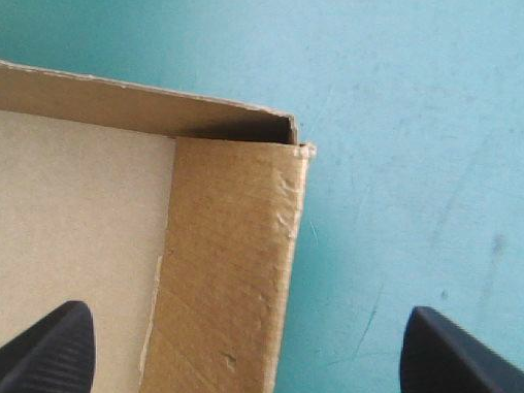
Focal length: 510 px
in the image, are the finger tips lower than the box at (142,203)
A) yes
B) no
A
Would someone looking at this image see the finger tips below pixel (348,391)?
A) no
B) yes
A
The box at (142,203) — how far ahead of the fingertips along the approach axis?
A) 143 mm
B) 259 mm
A
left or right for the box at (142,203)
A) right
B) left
B
